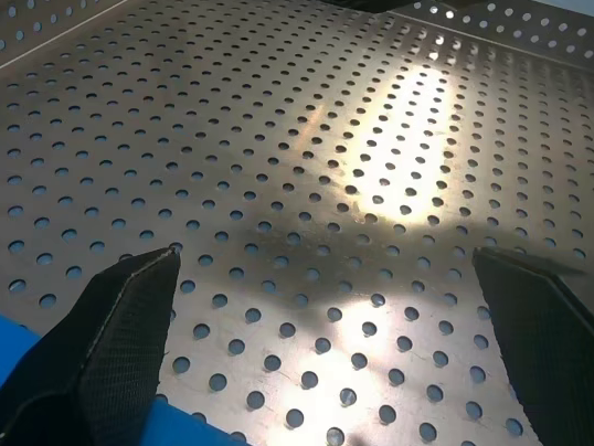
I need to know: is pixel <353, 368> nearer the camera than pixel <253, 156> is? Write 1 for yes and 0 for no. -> 1
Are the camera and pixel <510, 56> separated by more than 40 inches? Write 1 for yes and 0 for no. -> 0
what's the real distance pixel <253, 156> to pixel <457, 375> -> Approximately 5.9 inches
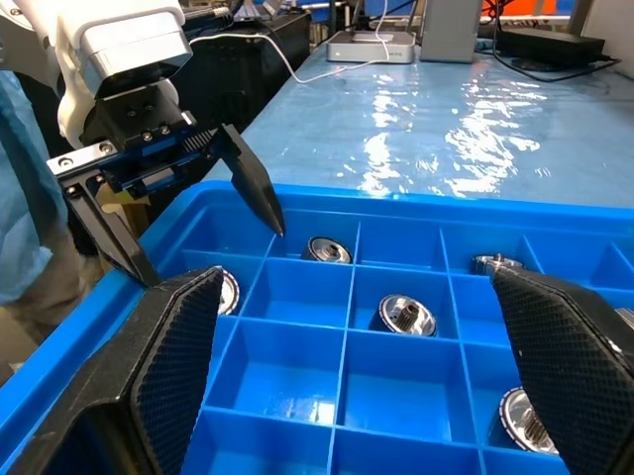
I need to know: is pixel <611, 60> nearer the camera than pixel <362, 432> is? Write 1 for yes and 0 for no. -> 0
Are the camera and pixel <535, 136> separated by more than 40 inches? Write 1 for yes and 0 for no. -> 0
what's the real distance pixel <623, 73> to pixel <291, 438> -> Approximately 38.9 inches
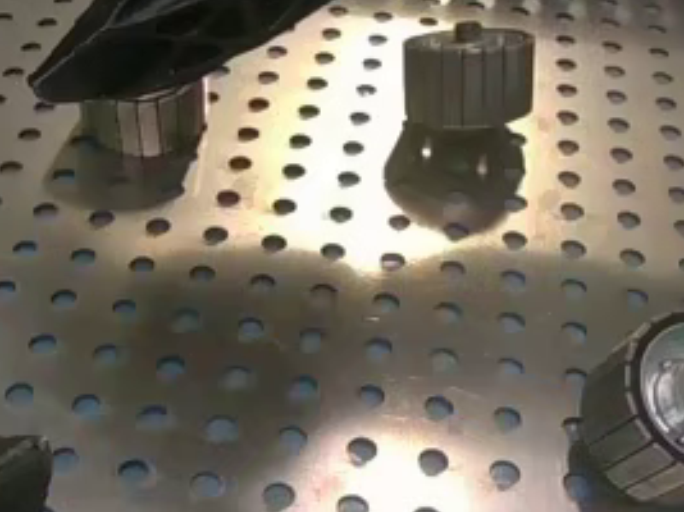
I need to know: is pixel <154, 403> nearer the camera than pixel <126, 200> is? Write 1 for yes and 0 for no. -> 1
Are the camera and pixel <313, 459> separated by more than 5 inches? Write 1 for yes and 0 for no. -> 1
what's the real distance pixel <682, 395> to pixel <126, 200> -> Approximately 5.8 inches
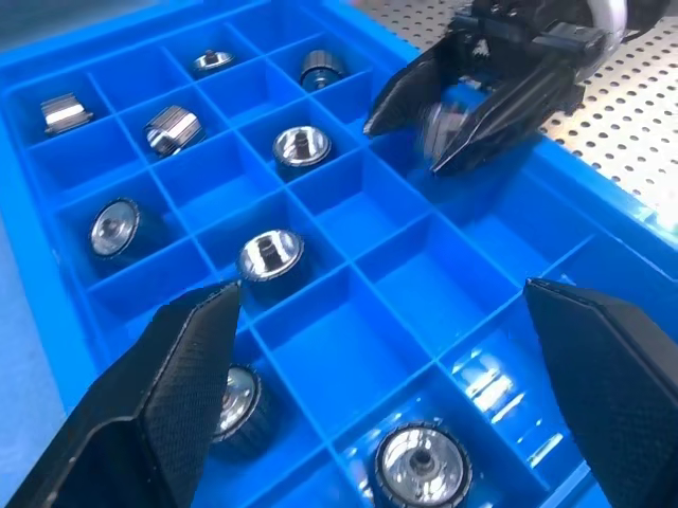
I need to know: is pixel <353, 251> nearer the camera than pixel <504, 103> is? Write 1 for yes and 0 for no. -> 0
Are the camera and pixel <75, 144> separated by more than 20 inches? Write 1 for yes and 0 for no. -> 0
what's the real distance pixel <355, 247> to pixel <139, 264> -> Approximately 4.3 inches
